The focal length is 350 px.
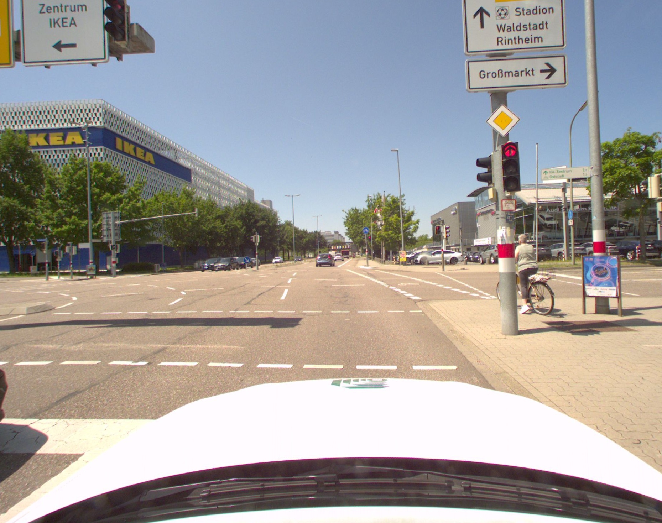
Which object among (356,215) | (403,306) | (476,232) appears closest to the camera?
(403,306)

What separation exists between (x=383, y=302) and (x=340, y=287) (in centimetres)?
443

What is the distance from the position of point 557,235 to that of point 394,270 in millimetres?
27935

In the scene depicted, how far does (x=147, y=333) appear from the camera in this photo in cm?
685

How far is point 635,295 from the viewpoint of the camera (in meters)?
9.24

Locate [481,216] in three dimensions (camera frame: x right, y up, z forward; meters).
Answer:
(26.81, 7.70, 58.87)

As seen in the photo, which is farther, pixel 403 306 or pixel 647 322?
pixel 403 306

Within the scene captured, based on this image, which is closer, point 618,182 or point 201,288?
point 201,288

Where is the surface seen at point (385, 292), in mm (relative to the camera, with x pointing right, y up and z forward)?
(1943, -1063, 11954)

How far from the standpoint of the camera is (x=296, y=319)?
7.65 meters

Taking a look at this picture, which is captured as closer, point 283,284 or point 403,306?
point 403,306

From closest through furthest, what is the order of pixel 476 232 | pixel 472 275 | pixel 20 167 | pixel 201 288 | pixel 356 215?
pixel 201 288, pixel 472 275, pixel 20 167, pixel 356 215, pixel 476 232

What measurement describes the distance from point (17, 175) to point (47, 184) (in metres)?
12.3

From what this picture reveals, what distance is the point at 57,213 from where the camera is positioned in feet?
144

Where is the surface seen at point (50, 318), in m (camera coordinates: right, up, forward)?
(-6.83, -1.36, 9.08)

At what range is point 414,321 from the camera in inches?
281

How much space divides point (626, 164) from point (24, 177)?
2522 inches

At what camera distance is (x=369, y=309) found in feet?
28.6

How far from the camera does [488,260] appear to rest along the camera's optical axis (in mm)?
25128

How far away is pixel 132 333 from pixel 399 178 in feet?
86.0

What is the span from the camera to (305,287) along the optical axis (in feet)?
48.1

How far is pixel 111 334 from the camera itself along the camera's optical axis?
6.73 m

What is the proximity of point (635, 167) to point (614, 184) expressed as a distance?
123cm
